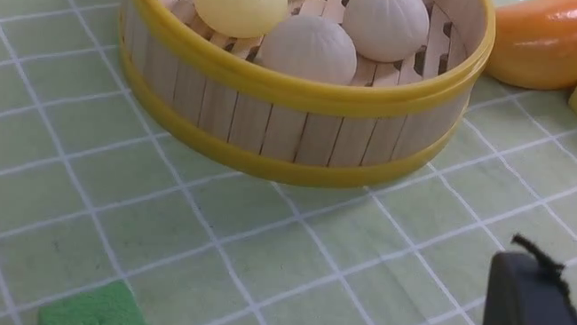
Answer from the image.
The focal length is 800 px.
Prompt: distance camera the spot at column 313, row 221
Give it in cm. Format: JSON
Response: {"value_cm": 41.2}

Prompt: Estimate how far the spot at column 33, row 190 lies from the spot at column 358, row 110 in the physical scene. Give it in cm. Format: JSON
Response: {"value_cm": 16.3}

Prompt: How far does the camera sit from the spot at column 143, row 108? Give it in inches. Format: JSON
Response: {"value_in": 17.4}

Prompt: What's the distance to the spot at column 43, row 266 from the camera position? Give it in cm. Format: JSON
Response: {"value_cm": 35.9}

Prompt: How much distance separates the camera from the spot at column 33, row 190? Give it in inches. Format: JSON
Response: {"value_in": 15.2}

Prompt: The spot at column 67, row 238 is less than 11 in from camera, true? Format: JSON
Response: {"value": false}

